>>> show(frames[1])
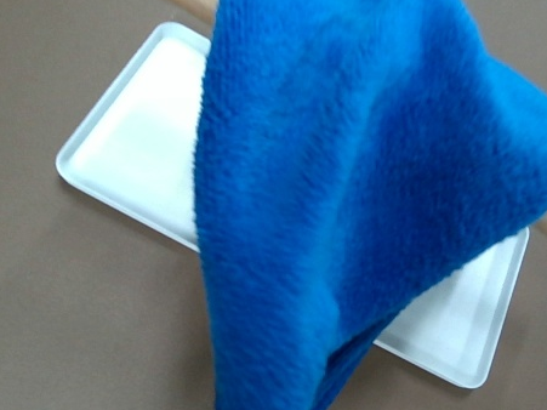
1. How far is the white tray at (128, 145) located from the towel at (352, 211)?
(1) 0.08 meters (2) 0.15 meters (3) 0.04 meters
(2)
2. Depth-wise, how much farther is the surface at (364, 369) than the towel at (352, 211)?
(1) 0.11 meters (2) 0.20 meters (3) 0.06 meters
(1)
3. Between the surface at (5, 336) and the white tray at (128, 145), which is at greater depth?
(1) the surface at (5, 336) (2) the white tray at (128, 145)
(2)
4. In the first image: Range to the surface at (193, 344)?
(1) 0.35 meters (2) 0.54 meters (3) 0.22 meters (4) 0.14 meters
(3)
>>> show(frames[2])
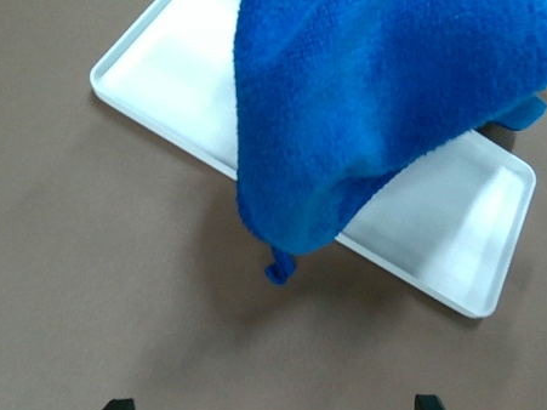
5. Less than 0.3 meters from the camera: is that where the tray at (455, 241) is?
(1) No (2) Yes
(2)
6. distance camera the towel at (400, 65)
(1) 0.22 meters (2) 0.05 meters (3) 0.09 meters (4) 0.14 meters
(4)
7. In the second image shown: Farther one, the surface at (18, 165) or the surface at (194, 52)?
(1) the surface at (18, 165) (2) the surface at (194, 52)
(2)
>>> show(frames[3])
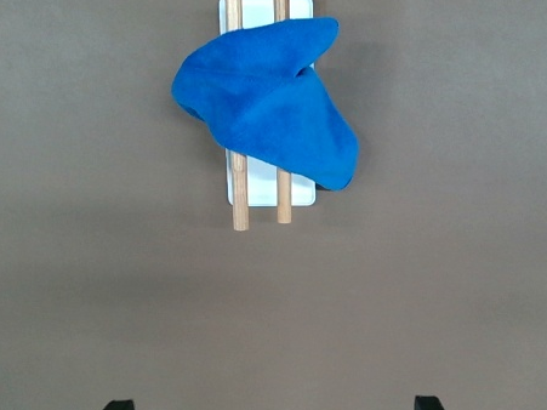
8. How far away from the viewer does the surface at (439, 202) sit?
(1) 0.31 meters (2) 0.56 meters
(2)
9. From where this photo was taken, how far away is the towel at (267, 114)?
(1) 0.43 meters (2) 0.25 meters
(1)
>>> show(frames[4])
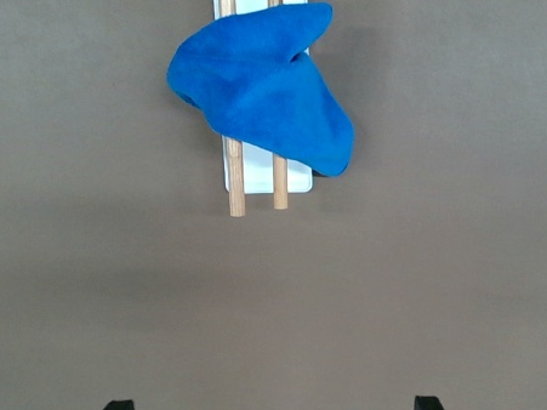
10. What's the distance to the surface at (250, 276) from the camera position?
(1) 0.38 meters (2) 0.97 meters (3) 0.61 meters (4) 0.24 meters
(3)
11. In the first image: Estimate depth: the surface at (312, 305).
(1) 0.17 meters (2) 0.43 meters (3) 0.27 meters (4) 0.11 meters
(4)
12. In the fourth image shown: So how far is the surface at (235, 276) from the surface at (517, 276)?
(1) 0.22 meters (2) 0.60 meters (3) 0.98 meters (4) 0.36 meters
(4)
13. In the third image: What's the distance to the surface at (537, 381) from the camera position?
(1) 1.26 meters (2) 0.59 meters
(2)
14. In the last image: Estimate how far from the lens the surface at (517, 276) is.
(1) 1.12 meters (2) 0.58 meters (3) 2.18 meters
(2)
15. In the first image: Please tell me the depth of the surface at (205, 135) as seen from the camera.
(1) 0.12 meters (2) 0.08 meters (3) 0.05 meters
(1)
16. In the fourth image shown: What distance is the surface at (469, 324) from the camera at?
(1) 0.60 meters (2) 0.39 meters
(1)
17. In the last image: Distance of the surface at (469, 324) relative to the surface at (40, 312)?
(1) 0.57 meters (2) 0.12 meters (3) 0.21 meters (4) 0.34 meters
(1)
